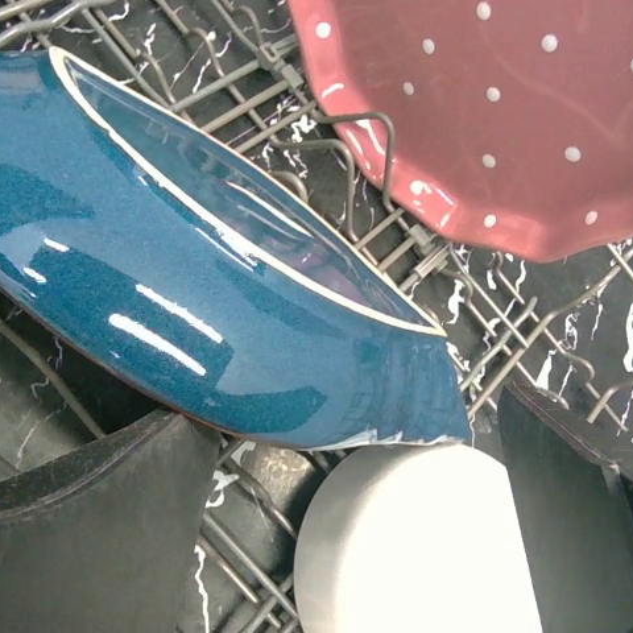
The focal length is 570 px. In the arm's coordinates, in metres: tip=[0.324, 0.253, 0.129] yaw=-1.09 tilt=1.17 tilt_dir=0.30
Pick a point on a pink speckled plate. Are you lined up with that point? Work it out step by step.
Pink speckled plate: pixel (562, 104)
Where the gripper would land if it went straight down: (337, 389)
Gap right in the image ≈ 0.095 m
Gap up in the image ≈ 0.114 m
Image right, in the arm's axes = (cos(yaw), sin(yaw)) = (cos(-1.09), sin(-1.09)) = (0.462, -0.887)
Image up, in the arm's axes = (-sin(yaw), cos(yaw)) = (0.887, 0.462)
Move = gap right * image right + gap up * image up = 0.095 * (0.462, -0.887) + 0.114 * (0.887, 0.462) = (0.145, -0.032) m
Goal = tip + move = (0.324, 0.253) + (0.145, -0.032) = (0.469, 0.221) m
Length of the move = sqrt(0.145^2 + (-0.032)^2) = 0.148 m
Lined up (within 0.02 m)? 0.148 >= 0.02, so no
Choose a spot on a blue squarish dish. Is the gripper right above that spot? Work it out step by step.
Blue squarish dish: pixel (131, 230)
Where the gripper would land if it went straight down: (337, 389)
Gap right in the image ≈ -0.053 m
Gap up in the image ≈ 0.030 m
Image right, in the arm's axes = (cos(yaw), sin(yaw)) = (cos(-1.09), sin(-1.09)) = (0.462, -0.887)
Image up, in the arm's axes = (-sin(yaw), cos(yaw)) = (0.887, 0.462)
Move = gap right * image right + gap up * image up = -0.053 * (0.462, -0.887) + 0.030 * (0.887, 0.462) = (0.002, 0.061) m
Goal = tip + move = (0.324, 0.253) + (0.002, 0.061) = (0.326, 0.314) m
Length of the move = sqrt(0.002^2 + 0.061^2) = 0.061 m
Lined up (within 0.02 m)? 0.061 >= 0.02, so no
